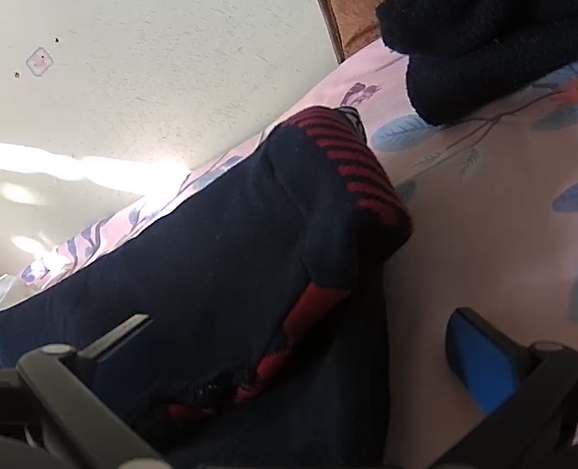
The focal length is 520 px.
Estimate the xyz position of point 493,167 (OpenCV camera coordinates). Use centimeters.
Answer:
(8.6, -2.7, 20.8)

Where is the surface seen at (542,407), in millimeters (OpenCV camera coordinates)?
(39, 27, 72)

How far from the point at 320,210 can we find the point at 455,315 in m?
0.050

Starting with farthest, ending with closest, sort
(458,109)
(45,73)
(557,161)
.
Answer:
1. (45,73)
2. (458,109)
3. (557,161)

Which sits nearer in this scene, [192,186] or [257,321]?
[257,321]

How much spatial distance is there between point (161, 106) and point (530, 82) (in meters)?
0.400

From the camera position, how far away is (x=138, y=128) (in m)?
0.555

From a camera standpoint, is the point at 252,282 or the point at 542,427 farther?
the point at 252,282

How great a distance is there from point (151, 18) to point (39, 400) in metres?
0.475

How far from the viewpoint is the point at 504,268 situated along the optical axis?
0.163 meters

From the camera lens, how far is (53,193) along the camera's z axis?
633 millimetres

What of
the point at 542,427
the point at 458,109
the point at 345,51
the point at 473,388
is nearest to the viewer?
the point at 542,427

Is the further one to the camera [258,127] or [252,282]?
[258,127]

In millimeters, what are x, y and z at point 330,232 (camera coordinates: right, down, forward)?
(12, -1, 151)

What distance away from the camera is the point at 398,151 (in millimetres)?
275

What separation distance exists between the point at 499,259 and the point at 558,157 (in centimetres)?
5.1

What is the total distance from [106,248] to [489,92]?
18.38 inches

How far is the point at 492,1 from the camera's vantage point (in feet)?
0.666

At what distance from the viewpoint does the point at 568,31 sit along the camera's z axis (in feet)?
0.640

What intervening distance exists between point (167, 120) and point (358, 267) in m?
0.439

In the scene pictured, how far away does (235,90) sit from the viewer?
50.9 centimetres

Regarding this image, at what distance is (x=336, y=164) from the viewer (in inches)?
6.22

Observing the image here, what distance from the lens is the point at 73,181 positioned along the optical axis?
0.616 meters
